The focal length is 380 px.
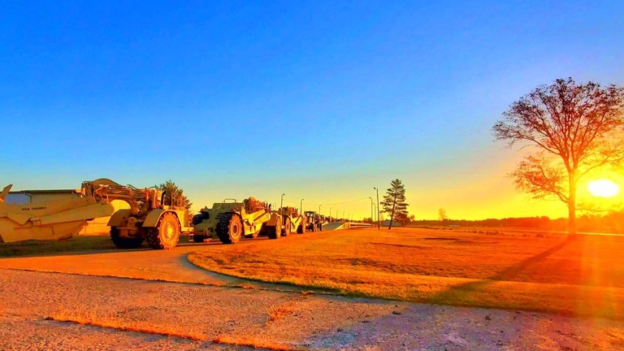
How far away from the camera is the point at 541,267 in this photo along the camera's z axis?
13.0m

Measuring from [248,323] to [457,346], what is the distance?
2.52m

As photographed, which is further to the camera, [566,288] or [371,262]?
[371,262]

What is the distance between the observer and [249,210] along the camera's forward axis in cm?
2262

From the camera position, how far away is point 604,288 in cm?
880

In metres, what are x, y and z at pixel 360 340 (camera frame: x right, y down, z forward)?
(0.54, 1.90, 4.29)

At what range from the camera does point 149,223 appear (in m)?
14.0

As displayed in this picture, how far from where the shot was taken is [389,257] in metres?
14.7

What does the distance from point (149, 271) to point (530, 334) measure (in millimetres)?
7791

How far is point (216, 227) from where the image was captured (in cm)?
1925

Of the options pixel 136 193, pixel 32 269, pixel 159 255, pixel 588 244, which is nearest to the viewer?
pixel 32 269

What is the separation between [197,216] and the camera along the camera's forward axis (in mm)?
20172

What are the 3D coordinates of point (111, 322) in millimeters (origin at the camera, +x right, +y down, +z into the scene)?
(-2530, 1854, 4505)

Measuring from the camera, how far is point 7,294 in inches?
228

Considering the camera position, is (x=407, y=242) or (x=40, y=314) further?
(x=407, y=242)

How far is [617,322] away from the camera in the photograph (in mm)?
5790

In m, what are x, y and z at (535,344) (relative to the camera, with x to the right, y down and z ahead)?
(2.58, 1.98, 4.47)

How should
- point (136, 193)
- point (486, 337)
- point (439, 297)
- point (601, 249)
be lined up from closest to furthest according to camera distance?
point (486, 337) → point (439, 297) → point (136, 193) → point (601, 249)

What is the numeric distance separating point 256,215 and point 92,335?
19.1 meters

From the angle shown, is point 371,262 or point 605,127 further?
point 605,127

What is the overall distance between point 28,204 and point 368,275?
1072 cm

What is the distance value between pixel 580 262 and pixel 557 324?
452 inches

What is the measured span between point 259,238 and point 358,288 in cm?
1906
